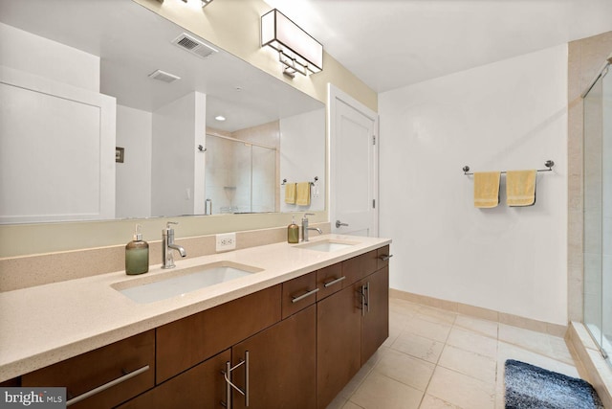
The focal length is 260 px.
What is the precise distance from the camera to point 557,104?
82.8 inches

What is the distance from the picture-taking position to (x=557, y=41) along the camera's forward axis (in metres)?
2.04

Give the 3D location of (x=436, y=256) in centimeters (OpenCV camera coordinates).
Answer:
(133, 53, 265)

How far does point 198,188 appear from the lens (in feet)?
4.33

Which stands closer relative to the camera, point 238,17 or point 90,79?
point 90,79

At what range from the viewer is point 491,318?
7.77ft

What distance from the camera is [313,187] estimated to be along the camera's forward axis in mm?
2070

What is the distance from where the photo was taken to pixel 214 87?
1.41 m

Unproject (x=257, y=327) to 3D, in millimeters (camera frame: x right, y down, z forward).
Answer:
(-165, 418, 890)

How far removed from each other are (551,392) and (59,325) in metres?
2.24

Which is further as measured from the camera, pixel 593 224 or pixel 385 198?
pixel 385 198

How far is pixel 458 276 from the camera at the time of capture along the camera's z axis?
2.54 meters

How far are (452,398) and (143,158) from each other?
199cm

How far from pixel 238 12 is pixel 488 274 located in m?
2.84

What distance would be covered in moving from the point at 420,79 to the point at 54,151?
291 centimetres

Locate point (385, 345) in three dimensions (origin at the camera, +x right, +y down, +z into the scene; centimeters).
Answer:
(61, 107, 198)

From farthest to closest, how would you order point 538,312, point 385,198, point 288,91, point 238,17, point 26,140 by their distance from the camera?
point 385,198 → point 538,312 → point 288,91 → point 238,17 → point 26,140

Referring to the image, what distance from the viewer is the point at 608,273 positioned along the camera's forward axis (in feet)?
5.69

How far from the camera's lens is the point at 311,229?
6.22 ft

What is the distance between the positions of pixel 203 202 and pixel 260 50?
3.32 feet

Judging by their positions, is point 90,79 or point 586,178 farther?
point 586,178

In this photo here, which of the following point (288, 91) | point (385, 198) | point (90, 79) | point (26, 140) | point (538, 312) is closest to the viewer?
point (26, 140)

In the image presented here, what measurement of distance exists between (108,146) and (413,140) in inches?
104
